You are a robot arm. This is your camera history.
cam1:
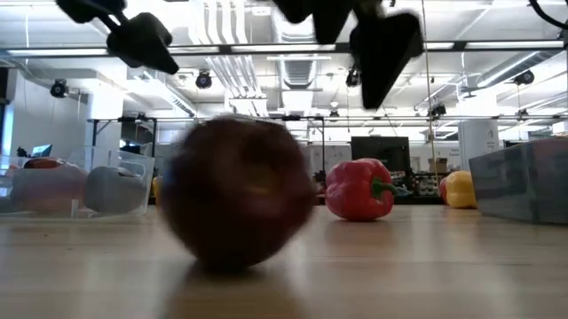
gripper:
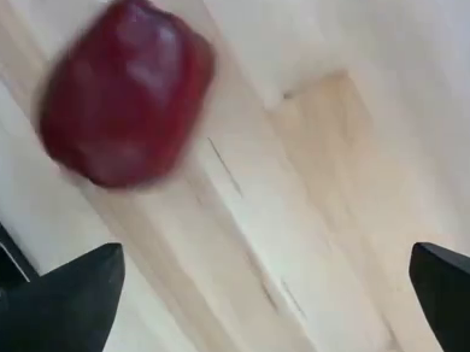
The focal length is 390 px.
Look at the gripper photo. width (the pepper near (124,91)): 61 millimetres
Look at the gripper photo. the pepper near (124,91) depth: 155 millimetres
